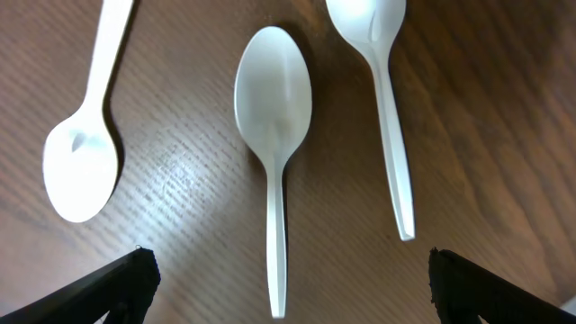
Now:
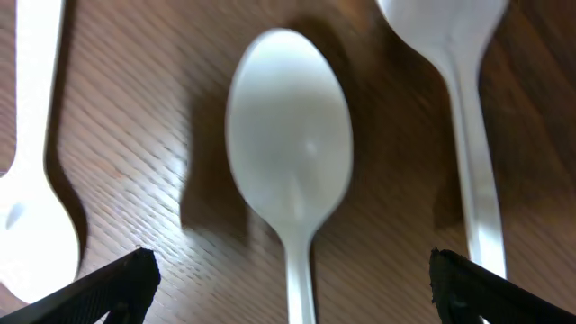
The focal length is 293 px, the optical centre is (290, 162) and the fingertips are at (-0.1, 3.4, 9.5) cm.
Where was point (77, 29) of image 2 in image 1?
[137, 18]
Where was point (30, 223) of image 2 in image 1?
[87, 150]
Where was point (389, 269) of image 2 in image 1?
[335, 195]
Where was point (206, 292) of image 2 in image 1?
[207, 213]
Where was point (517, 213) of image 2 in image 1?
[419, 158]
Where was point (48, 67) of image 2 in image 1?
[114, 42]
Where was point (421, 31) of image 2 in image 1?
[355, 35]
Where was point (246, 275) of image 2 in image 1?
[237, 200]
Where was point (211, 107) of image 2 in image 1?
[222, 76]
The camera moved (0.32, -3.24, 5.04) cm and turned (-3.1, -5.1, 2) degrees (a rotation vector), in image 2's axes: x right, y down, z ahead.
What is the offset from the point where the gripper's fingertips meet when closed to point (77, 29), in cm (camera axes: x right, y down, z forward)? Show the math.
Same point in image 1: (137, 18)
Lens distortion: small
Without the rotation = (137, 18) rotated by (3.1, 5.1, -2) degrees = (160, 9)
Shift in x = 160 - 77 = 83 px
Pixels from centre = 160 - 290 = -130 px
Depth = (focal length · move right - pixels from centre · move ahead) / shift = (293 · 0.32 - (-130) · 5.04) / 83 = (93.76 - (-655.2)) / 83 = 748.96 / 83 = 9.0 cm
Right of the camera = (x - centre x) · depth / focal length = (77 - 290) · 9.0 / 293 = -6.5 cm
Down from the camera = (y - centre y) · depth / focal length = (29 - 162) · 9.0 / 293 = -4.1 cm
From the fingertips = (right, down, depth) - fingertips = (-6.5, -4.1, 9.0) - (-0.1, 3.4, 9.5) = (-6.4, -7.5, -0.5) cm
Between the fingers? no
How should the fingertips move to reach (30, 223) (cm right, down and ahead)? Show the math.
Same point in image 1: (87, 150)
Lens distortion: small
Without the rotation = (87, 150) rotated by (3.1, 5.1, -2) degrees = (122, 141)
Shift in x = 122 - 30 = 92 px
Pixels from centre = 122 - 290 = -168 px
Depth = (focal length · move right - pixels from centre · move ahead) / shift = (293 · 0.32 - (-168) · 5.04) / 92 = (93.76 - (-846.72)) / 92 = 940.48 / 92 = 10.2 cm
Right of the camera ≈ -9.2 cm
Down from the camera ≈ 2.2 cm
From the fingertips = (right, down, depth) - fingertips = (-9.2, 2.2, 10.2) - (-0.1, 3.4, 9.5) = (-9.1, -1.2, 0.7) cm
Between the fingers? no
